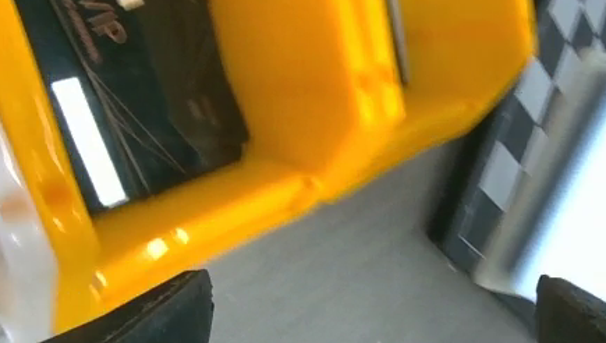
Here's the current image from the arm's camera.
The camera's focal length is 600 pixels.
**What's the camera depth reading for point (244, 101)?**
Estimated at 26.9 centimetres.

**How far off is point (107, 240) from whoever took this picture?**
The depth is 21.6 centimetres.

**Taking depth into account, what's the distance between point (244, 101) and point (107, 240)?**
About 8.7 centimetres.

**Let me know the depth of point (467, 49).**
Roughly 31.4 centimetres from the viewpoint.

**How far into the scene is point (286, 169), counting from the camera?**
It's roughly 25.9 centimetres from the lens.

